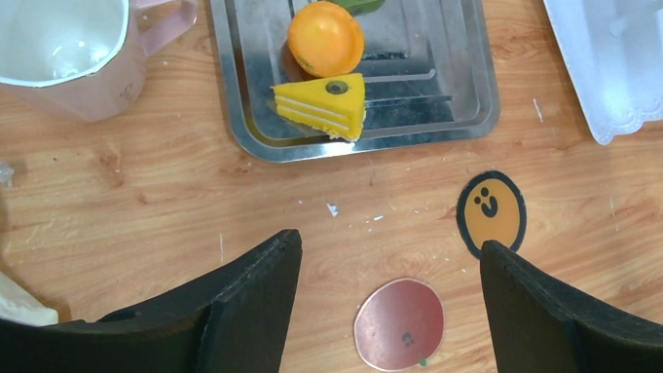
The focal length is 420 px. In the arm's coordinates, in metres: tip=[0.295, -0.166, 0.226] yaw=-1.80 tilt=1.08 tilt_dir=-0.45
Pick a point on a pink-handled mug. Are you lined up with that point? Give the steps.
Pink-handled mug: pixel (61, 48)
Spot straight below the gripper: (295, 252)
Error right in the picture ≈ -0.171 m
Error up in the picture ≈ 0.134 m
Picture right, in the arm's axes = (cos(yaw), sin(yaw)) = (cos(-1.80), sin(-1.80)) = (-0.227, -0.974)
Picture up, in the arm's axes = (-sin(yaw), cos(yaw)) = (0.974, -0.227)
Move = error right × picture right + error up × picture up = -0.171 × (-0.227, -0.974) + 0.134 × (0.974, -0.227) = (0.169, 0.136) m
Target = tip + move = (0.295, -0.166) + (0.169, 0.136) = (0.464, -0.030) m
Length of the move = √(0.169² + 0.136²) = 0.217 m
Lined up (within 0.02 m)? 0.217 ≥ 0.02, so no
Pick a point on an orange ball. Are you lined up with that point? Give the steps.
Orange ball: pixel (325, 37)
Spot straight below the gripper: (295, 252)
Error right in the picture ≈ 0.007 m
Error up in the picture ≈ 0.171 m
Picture right, in the arm's axes = (cos(yaw), sin(yaw)) = (cos(-1.80), sin(-1.80)) = (-0.227, -0.974)
Picture up, in the arm's axes = (-sin(yaw), cos(yaw)) = (0.974, -0.227)
Move = error right × picture right + error up × picture up = 0.007 × (-0.227, -0.974) + 0.171 × (0.974, -0.227) = (0.165, -0.046) m
Target = tip + move = (0.295, -0.166) + (0.165, -0.046) = (0.460, -0.212) m
Length of the move = √(0.165² + (-0.046)²) = 0.171 m
Lined up (within 0.02 m)? 0.171 ≥ 0.02, so no
